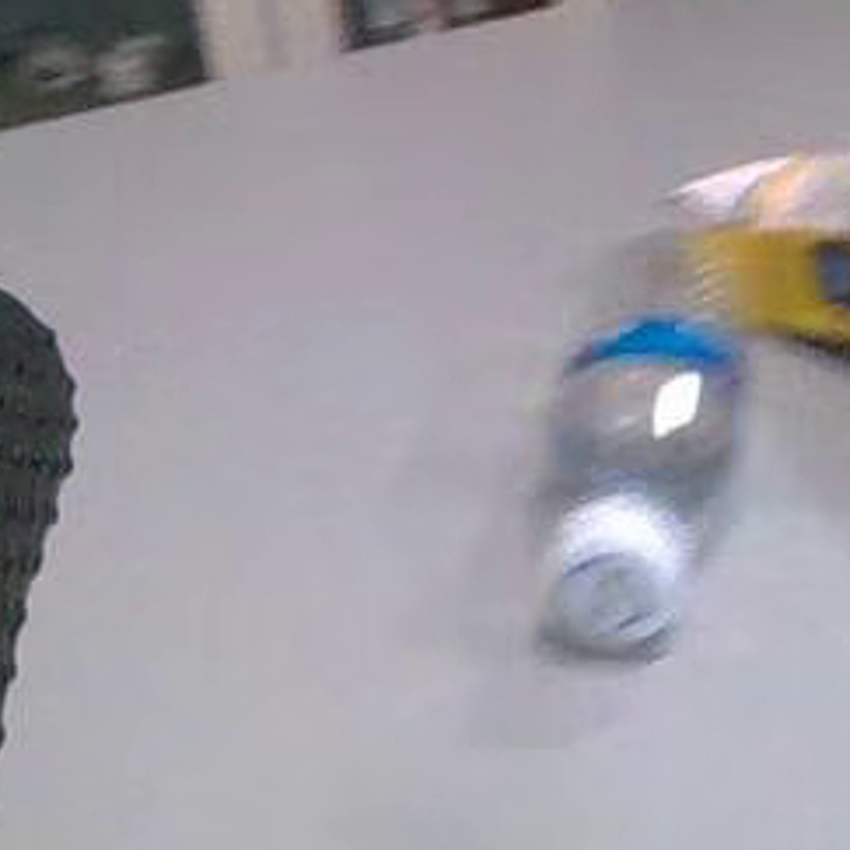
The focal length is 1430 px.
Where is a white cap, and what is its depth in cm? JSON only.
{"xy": [624, 550], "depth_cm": 31.2}
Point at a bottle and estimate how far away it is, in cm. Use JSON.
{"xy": [655, 383], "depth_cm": 36.0}
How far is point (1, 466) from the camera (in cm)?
9.0
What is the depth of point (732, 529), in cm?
37.1
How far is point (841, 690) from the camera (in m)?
0.311
